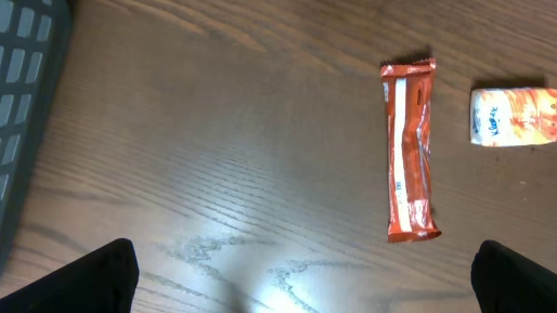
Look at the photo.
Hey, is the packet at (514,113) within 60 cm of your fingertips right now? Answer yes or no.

yes

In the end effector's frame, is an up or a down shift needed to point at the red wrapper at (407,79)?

down

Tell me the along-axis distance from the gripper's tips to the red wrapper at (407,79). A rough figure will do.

26 cm

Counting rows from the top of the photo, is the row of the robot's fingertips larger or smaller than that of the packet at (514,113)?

larger

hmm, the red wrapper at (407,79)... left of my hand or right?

right

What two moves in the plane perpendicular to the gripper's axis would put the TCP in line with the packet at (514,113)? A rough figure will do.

right by 20 cm / down by 5 cm

